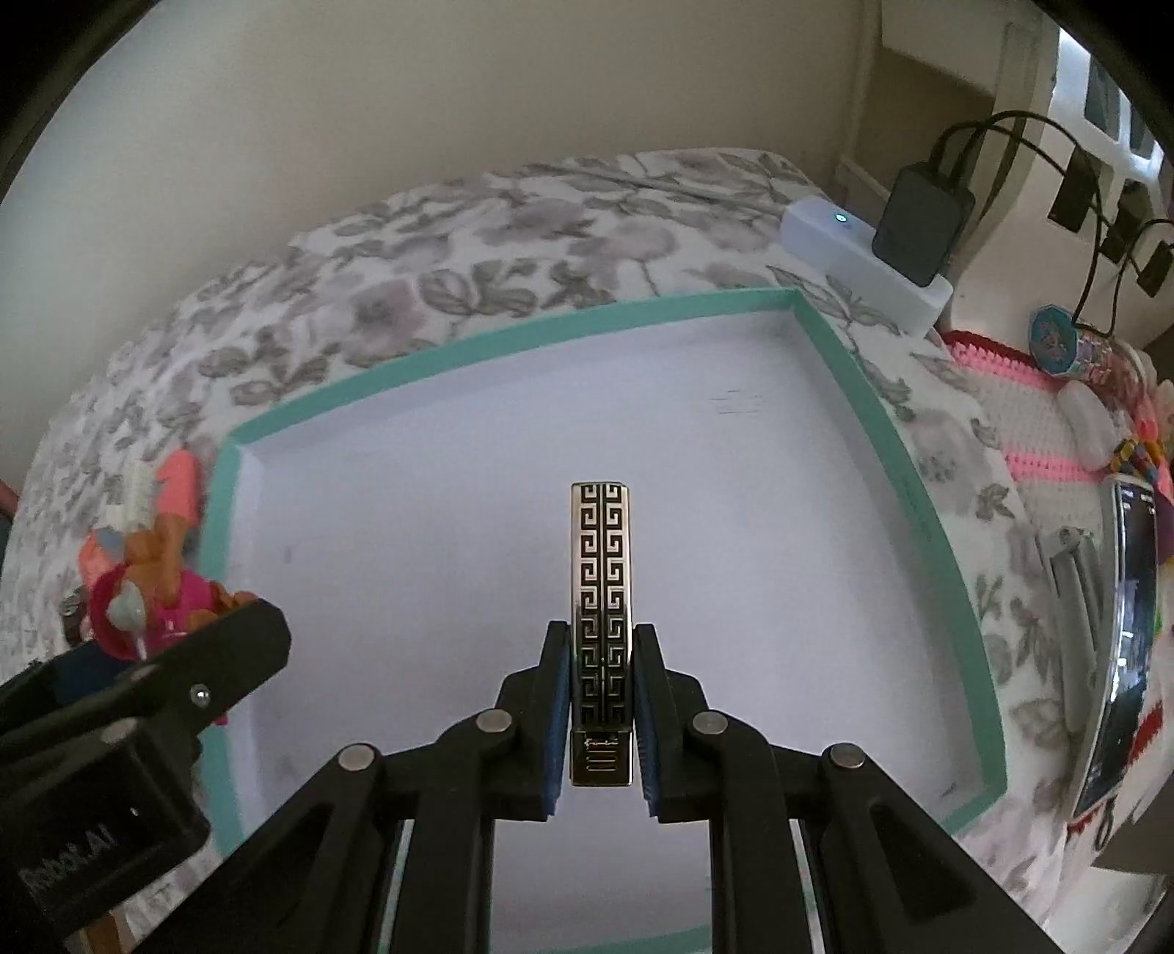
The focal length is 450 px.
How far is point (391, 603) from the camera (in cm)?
16.0
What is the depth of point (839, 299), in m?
0.217
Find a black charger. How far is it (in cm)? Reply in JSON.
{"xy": [921, 228], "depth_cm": 15.4}
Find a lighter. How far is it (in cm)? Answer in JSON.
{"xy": [602, 588], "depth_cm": 12.1}
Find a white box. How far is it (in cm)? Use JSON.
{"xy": [844, 250], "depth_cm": 20.5}
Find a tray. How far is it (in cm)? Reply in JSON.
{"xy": [830, 346], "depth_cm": 16.9}
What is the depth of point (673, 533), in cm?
16.4
